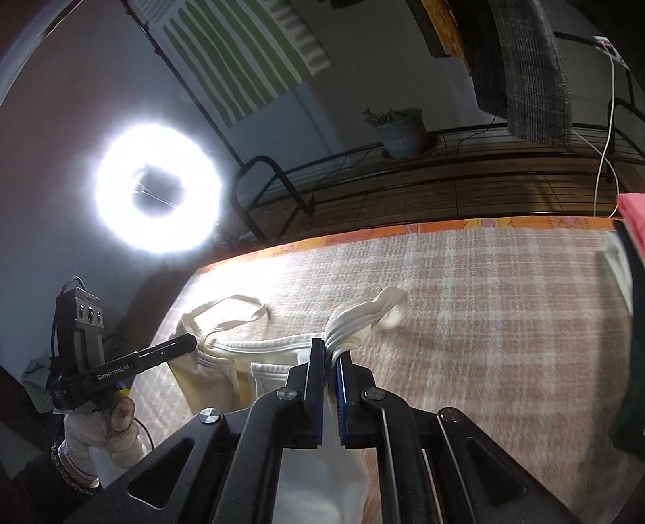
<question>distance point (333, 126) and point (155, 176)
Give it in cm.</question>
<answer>approx. 100.6 cm</answer>
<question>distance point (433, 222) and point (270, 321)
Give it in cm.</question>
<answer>approx. 23.8 cm</answer>
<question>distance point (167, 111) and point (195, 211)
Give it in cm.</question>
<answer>approx. 68.1 cm</answer>
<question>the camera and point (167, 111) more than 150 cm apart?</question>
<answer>no</answer>
